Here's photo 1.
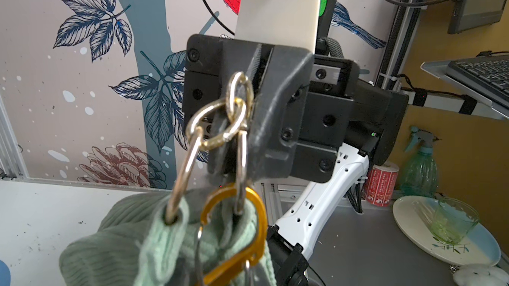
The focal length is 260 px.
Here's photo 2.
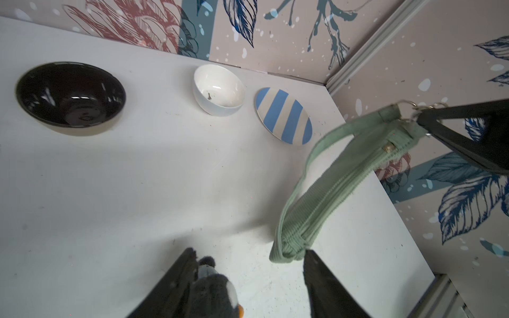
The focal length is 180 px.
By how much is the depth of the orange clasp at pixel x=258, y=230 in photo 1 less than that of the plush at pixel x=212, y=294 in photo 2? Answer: 98 millimeters
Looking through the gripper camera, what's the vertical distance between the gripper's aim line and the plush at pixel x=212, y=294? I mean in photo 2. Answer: 106 millimeters down
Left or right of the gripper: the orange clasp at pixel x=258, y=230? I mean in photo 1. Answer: Right
